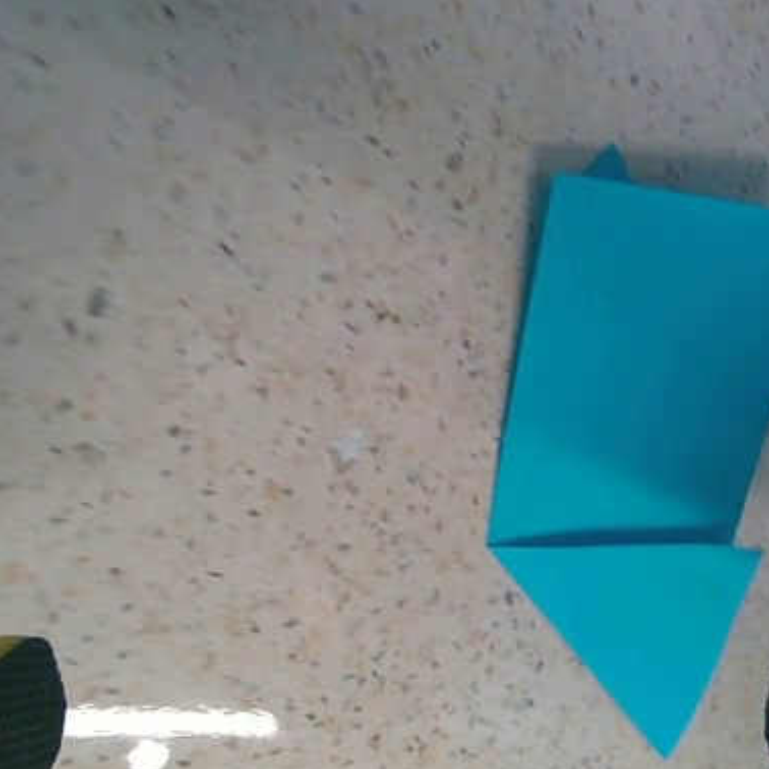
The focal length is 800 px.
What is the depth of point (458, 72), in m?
0.178
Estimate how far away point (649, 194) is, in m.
0.207
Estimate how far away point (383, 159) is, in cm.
17.2
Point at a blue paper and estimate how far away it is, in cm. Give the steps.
Pixel: (668, 298)
Opposite edges: (594, 671), (689, 196)
Apparent size = √((689 − 594)² + (671 − 196)²) = 484 px
Actual size ≈ 14.5 cm
Distance = focal length × actual size ÷ apparent size = 800 × 14.5 ÷ 484 = 24.0 cm
